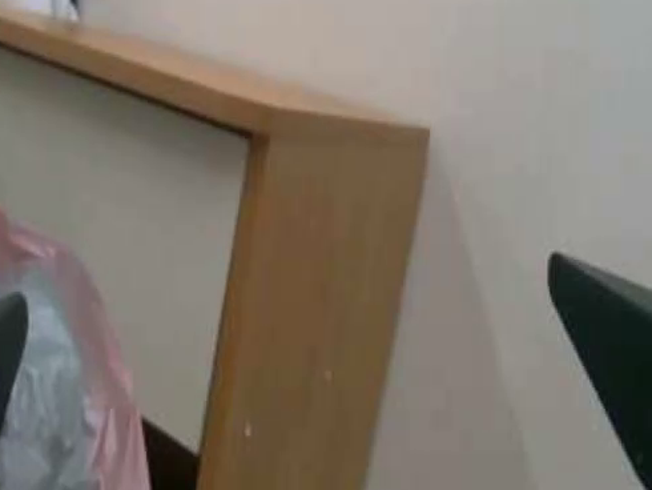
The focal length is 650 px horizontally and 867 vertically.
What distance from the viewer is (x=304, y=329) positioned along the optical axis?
0.463 m

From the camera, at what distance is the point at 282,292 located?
0.416m

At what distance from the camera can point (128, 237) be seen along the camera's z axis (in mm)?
398

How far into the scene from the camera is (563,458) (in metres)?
0.642

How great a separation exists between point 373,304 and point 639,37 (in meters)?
0.282

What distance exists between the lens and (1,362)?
10.5 centimetres

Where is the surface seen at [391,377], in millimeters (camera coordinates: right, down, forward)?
(67, 105, 703)

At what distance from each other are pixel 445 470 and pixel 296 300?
323 mm

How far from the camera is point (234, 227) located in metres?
0.366

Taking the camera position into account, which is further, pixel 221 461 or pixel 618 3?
pixel 618 3

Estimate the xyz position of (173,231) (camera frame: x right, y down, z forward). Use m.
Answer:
(-0.092, -0.006, 0.383)

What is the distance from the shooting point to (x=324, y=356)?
51.4cm

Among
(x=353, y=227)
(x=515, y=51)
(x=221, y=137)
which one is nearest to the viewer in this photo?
(x=221, y=137)

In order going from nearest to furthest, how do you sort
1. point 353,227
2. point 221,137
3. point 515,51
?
point 221,137, point 353,227, point 515,51

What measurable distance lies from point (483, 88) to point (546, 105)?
56 mm

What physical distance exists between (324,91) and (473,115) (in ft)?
0.510

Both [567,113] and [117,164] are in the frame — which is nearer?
[117,164]

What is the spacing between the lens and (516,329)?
647 mm

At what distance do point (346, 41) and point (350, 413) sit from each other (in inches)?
11.28

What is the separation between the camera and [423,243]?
0.673 meters

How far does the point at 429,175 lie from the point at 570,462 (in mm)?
241

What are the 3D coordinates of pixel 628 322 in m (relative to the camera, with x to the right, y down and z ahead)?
(0.047, 0.009, 0.109)
